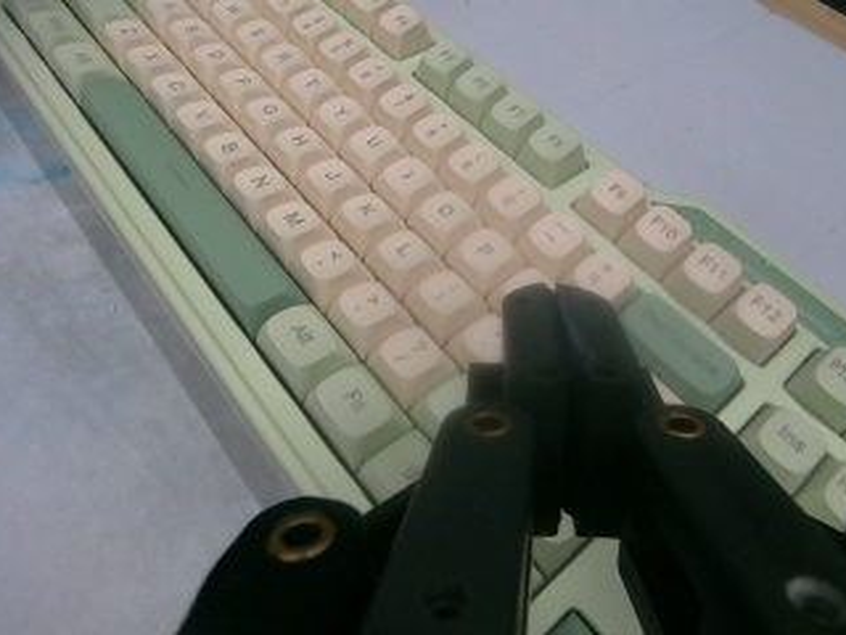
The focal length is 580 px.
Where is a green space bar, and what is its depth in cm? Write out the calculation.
Pixel: (255, 284)
Endpoints: (162, 216), (211, 180)
Size in pixels = √((211 - 162)² + (216 - 180)²) = 61 px
True size ≈ 1.7 cm
Distance = focal length · true size / size in pixels = 580 · 1.7 / 61 = 16.2 cm
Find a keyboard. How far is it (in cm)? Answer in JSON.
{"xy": [339, 183], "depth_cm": 17.7}
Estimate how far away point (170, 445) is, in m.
0.154
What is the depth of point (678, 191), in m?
0.245
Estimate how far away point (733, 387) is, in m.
0.153
